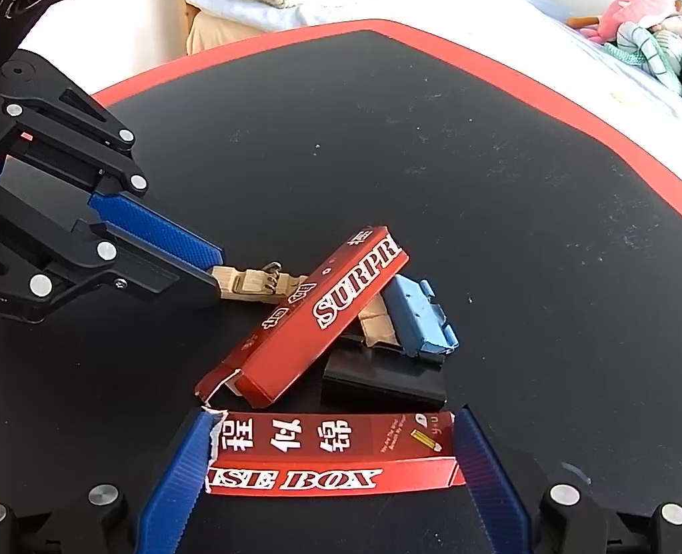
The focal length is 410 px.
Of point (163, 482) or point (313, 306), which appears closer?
point (163, 482)

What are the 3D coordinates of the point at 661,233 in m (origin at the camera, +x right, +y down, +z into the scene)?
(0.225, -0.036, 0.225)

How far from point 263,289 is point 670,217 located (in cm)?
30.3

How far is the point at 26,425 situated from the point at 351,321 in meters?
0.13

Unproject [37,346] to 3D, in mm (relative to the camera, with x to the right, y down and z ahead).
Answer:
(-129, 27, 138)

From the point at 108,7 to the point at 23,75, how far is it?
51.04 inches

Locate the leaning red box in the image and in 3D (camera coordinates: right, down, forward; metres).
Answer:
(319,319), at (-0.007, 0.014, 0.139)

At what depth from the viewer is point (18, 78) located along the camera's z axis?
0.368ft

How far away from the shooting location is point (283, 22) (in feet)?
1.94

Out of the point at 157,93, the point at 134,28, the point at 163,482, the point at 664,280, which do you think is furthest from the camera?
the point at 134,28

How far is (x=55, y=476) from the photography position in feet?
0.35

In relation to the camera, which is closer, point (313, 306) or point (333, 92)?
point (313, 306)

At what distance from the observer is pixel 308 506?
0.11 m

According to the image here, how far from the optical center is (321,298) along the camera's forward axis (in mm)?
141

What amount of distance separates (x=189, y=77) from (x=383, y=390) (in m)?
0.30

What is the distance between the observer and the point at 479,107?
0.30 metres

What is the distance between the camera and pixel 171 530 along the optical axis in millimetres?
72

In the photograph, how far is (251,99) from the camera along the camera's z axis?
0.895 ft
